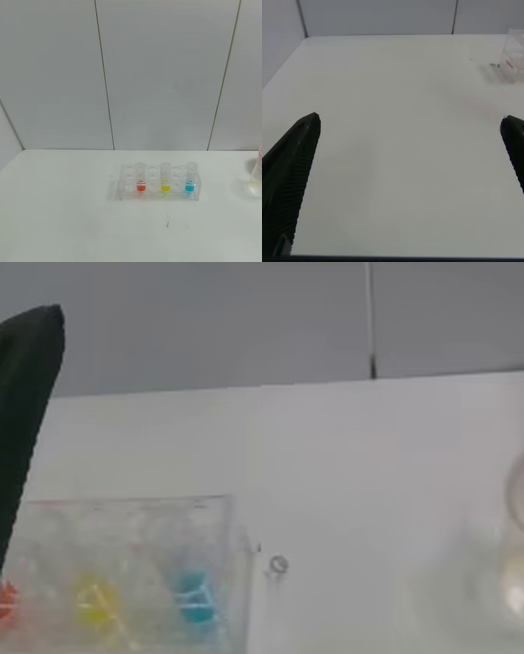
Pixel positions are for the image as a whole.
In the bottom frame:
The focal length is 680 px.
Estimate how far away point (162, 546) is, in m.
0.465
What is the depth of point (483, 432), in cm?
56.4
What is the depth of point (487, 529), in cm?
50.1
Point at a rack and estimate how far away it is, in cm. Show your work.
Position in the image: (116, 532)
Opposite edges: (119, 650), (124, 500)
Span in pixels = √((124 - 119)² + (650 - 500)²) = 150 px
Real span ≈ 10.5 cm
Distance from the camera = focal length × real span / span in pixels = 680 × 10.5 / 150 = 47.6 cm
